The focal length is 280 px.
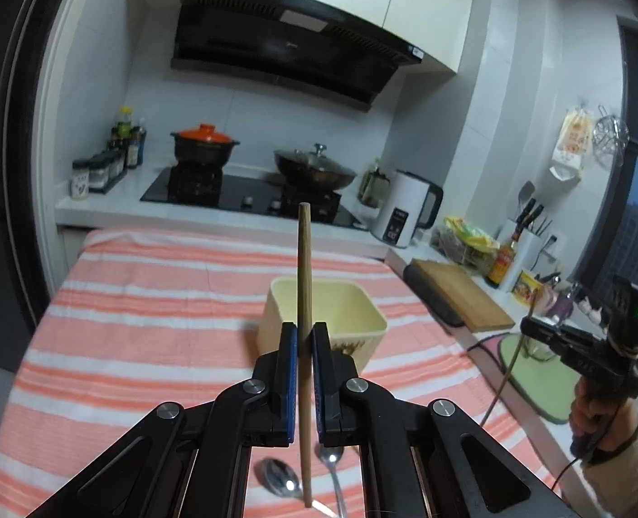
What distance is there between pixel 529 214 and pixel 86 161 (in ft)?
4.730

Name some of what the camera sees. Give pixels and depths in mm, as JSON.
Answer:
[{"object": "striped worktop", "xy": [146, 322], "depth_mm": 394}, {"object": "upright chopstick", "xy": [304, 276], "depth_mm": 135}, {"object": "cream box", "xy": [349, 322], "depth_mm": 466}]

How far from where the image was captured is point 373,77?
0.976 metres

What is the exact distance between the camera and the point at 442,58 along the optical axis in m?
0.805

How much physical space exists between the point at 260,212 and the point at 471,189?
851 mm

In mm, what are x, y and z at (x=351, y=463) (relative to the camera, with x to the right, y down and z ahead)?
(48, 270, 297)

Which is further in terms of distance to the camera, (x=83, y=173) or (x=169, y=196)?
(x=169, y=196)

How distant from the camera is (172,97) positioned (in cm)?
90.6

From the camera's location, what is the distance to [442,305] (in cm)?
65.8

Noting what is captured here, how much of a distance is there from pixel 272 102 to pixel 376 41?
0.527 metres

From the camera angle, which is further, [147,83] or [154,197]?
[147,83]

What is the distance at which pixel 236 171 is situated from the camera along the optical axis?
45.20 inches

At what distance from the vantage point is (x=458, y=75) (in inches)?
33.44

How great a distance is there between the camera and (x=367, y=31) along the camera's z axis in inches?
27.62

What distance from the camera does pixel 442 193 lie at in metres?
0.854

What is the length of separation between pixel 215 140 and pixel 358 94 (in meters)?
0.671

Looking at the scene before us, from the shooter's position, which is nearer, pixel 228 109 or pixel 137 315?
pixel 137 315

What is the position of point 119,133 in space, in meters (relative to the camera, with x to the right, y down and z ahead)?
(-0.733, -0.472, 0.770)
